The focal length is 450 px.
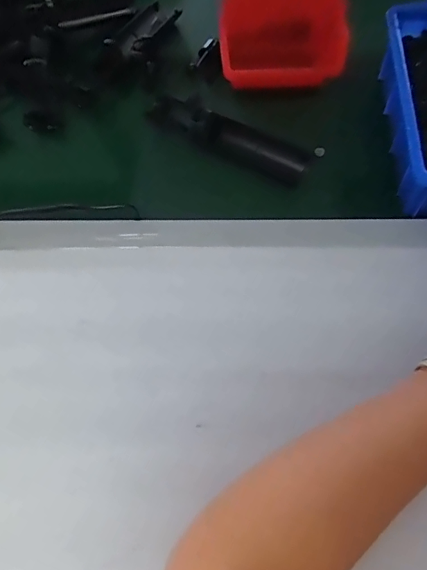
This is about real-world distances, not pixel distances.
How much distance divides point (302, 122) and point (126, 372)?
1.051 feet

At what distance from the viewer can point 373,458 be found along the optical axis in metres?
0.232

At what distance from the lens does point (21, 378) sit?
0.330 meters

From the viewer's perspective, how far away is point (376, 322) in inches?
13.22

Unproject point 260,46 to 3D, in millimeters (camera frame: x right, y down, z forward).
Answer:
(53, -264, 503)

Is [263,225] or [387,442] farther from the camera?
[263,225]

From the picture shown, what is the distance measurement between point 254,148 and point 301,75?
0.290 ft

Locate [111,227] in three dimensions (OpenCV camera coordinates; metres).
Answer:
(-0.088, -0.049, 0.390)

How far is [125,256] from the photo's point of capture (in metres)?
0.368

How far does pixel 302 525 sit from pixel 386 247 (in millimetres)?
224

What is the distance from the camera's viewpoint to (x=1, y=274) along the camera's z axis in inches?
14.20

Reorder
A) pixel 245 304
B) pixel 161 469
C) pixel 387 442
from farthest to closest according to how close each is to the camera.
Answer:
pixel 245 304
pixel 161 469
pixel 387 442

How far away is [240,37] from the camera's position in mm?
511

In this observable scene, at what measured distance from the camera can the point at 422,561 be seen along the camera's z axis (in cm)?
28.9

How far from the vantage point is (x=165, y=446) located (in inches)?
12.06

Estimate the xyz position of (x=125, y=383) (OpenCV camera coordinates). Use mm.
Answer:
(-63, 70, 323)

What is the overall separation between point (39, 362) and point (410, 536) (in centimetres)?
28.0

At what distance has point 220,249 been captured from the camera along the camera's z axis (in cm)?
36.9

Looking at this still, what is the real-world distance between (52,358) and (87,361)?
0.088ft

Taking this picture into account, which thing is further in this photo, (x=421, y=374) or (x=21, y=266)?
(x=21, y=266)

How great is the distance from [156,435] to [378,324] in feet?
0.585

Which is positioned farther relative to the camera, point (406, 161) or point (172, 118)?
point (172, 118)

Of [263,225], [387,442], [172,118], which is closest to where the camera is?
[387,442]
